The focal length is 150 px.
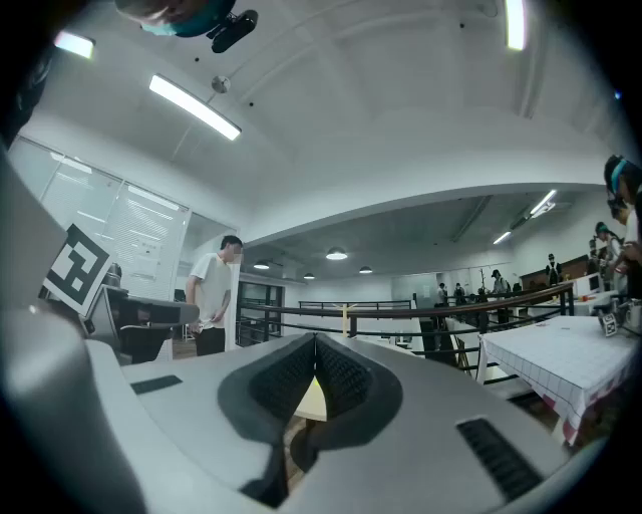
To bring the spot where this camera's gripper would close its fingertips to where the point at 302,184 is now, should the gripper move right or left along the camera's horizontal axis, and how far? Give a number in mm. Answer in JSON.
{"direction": "left", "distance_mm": 247}

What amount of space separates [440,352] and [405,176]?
1.860 m

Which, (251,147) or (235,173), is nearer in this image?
(251,147)

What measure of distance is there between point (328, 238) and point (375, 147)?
3.736 m

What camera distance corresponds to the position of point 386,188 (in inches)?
61.19

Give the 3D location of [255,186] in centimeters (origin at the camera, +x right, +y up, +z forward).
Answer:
(-133.6, 155.0, 289.0)

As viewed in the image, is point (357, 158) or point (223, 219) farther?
point (223, 219)

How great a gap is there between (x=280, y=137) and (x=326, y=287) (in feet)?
19.639

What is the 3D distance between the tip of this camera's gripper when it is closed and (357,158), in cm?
231.0

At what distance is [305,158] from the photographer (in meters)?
2.334

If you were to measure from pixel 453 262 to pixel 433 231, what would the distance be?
5.204 feet

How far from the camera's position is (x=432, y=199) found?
4.506 ft

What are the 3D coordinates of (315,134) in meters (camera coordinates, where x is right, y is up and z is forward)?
(-0.048, 2.079, 2.089)

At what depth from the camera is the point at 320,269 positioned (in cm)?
708.5

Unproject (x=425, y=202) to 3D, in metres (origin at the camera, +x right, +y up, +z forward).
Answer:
(1.210, 0.643, 1.437)

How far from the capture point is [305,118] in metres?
1.838

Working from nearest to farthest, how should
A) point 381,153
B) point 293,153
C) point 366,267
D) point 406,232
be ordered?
point 381,153
point 293,153
point 406,232
point 366,267

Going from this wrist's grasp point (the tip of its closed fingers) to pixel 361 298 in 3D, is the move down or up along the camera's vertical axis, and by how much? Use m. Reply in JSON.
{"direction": "down", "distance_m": 1.615}

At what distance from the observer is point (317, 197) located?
2.040 m

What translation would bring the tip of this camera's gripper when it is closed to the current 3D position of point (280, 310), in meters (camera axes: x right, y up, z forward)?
(-0.518, -0.658, 1.893)

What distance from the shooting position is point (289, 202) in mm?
2320

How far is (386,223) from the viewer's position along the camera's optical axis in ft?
14.102

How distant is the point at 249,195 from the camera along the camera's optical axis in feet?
9.090

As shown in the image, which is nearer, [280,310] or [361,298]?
[280,310]

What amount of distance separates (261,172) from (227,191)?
762 millimetres

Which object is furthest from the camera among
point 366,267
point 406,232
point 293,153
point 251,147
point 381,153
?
point 366,267

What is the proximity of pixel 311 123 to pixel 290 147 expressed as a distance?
1.881 ft
